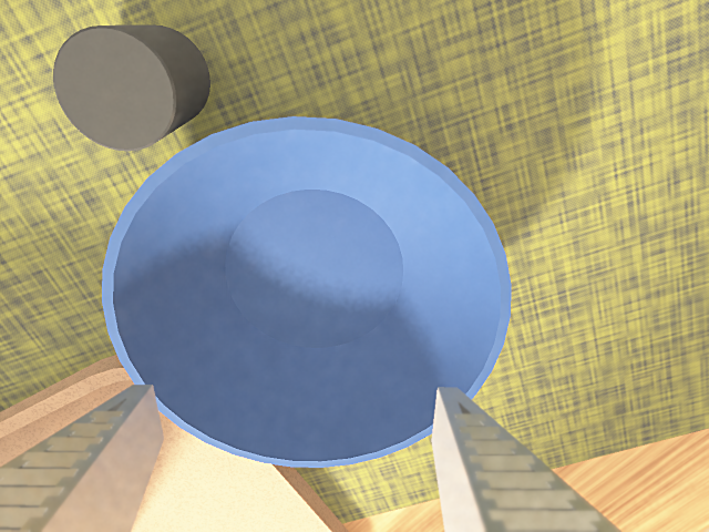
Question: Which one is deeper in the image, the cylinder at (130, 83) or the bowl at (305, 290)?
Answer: The bowl

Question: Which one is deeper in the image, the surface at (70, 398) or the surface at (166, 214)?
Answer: The surface at (70, 398)

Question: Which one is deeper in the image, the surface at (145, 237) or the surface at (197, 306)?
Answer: The surface at (197, 306)

